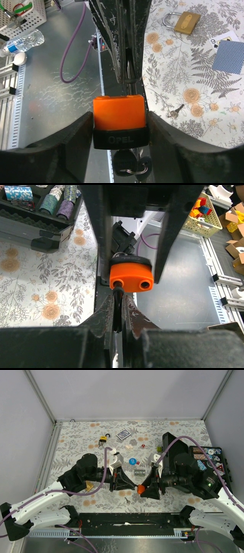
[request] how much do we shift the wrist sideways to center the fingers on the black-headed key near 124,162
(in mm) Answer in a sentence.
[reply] The arm's lateral step to align the jaws with the black-headed key near 124,162 is 4 millimeters right.
